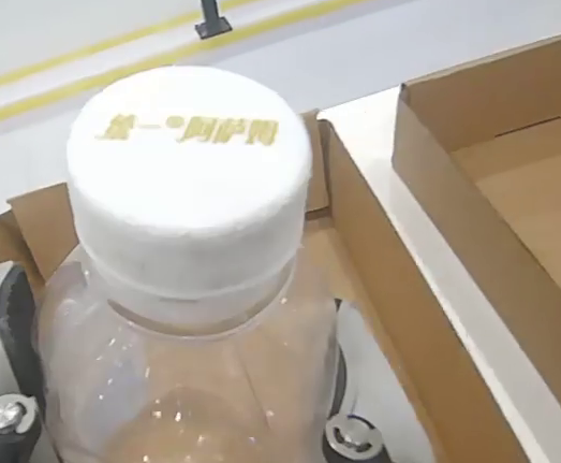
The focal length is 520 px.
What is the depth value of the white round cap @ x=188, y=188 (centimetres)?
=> 7.7
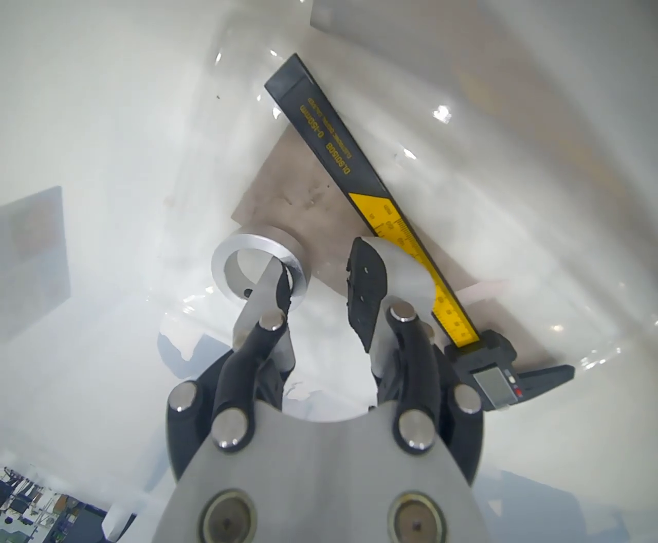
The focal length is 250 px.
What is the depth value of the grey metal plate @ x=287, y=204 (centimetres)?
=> 11.5
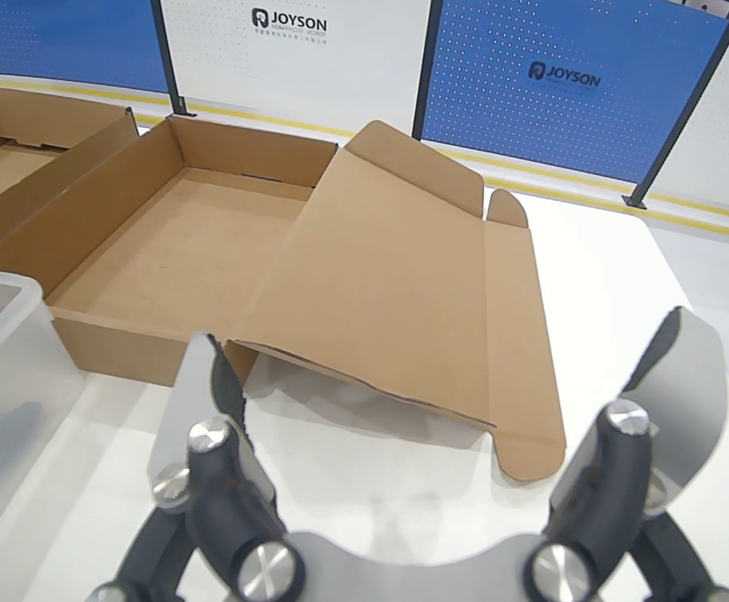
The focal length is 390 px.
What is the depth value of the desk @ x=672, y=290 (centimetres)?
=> 43.6
